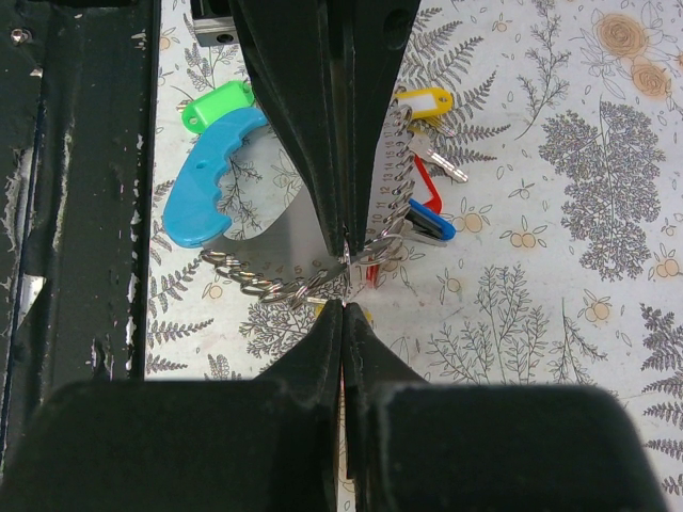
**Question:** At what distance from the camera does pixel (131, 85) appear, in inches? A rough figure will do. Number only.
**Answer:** 10

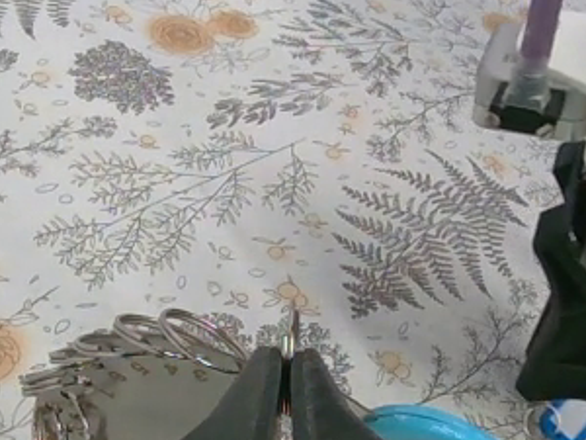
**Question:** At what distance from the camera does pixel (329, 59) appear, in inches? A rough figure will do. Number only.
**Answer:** 20

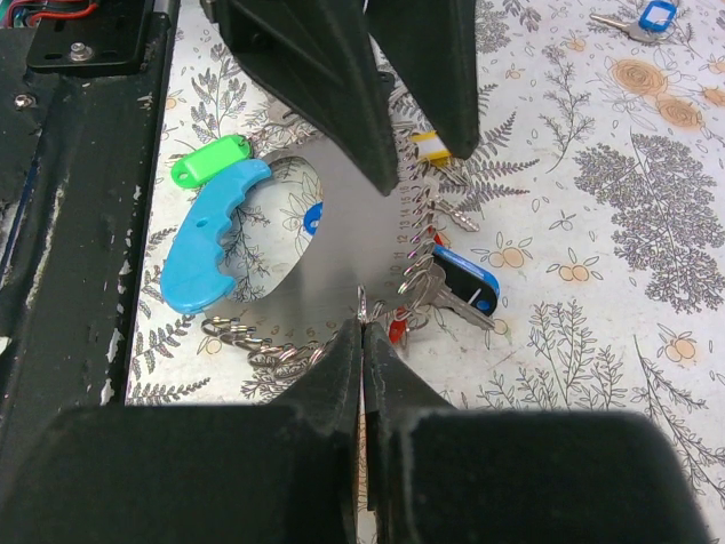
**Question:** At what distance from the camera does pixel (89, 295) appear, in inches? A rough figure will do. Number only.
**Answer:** 9

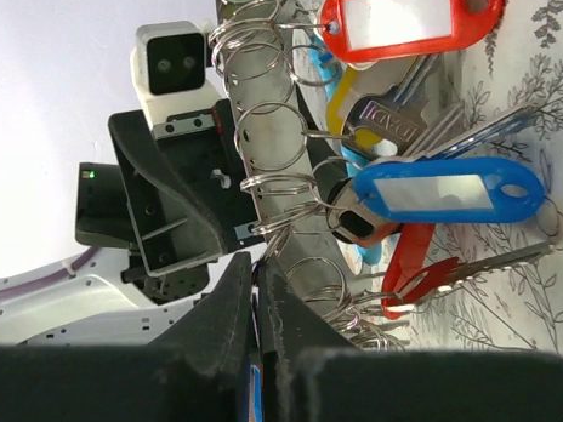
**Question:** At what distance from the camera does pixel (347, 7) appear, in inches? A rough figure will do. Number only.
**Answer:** 5

